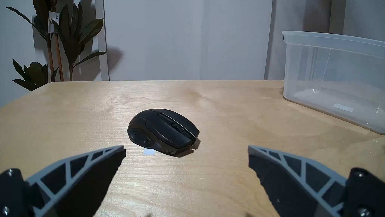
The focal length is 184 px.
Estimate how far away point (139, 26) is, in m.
1.43
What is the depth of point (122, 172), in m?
0.20
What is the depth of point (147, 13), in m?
1.41
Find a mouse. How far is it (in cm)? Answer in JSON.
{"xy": [163, 132], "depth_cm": 23.5}
